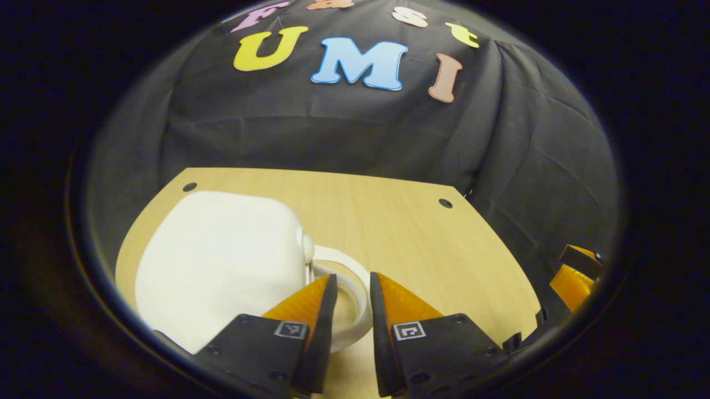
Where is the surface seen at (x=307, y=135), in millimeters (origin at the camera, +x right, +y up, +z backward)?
(-207, 341, -701)

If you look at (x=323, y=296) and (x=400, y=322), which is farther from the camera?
(x=323, y=296)

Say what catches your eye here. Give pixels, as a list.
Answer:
- pale wood-grain tabletop (399, 233)

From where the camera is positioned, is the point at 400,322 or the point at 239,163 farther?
the point at 239,163

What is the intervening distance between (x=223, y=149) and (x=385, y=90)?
82.3 centimetres

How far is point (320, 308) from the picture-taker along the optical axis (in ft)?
0.282

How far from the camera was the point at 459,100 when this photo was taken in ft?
1.890

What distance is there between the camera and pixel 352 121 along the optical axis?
671 millimetres

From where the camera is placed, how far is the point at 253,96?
0.527 metres

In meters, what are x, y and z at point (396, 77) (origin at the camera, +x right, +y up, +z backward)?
(0.172, 0.587, -0.533)

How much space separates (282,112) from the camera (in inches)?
23.94

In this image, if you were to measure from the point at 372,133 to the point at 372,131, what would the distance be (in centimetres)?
1.5

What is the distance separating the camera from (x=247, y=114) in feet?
1.921

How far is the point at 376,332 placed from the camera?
66 millimetres

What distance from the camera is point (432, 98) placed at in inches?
23.09

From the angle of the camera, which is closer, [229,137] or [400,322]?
[400,322]

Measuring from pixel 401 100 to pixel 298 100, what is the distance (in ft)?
1.400

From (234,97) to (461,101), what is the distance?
3.376 feet
